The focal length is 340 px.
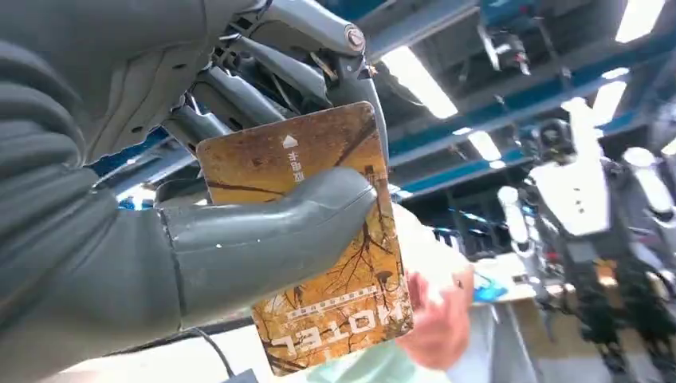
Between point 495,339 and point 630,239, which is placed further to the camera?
point 495,339

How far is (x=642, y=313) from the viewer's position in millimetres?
1729

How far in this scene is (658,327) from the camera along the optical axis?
66.81 inches

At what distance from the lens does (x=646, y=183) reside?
1.756 meters

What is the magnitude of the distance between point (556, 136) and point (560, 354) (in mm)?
1711

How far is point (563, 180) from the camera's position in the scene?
1.908 metres

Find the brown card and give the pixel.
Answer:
(363, 270)

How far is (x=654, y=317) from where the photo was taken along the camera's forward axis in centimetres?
170.1

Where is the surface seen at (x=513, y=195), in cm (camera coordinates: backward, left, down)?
(-211.8, -103.8, -0.5)

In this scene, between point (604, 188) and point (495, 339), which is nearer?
point (604, 188)

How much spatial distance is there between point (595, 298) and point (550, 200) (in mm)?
568

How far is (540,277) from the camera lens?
1972mm

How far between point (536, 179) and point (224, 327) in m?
2.020

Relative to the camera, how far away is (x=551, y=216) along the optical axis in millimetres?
1944

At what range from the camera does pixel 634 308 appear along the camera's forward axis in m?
1.748

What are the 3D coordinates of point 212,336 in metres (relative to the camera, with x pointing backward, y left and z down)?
(-0.443, 0.174, 0.181)

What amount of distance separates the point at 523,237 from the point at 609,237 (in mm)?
415
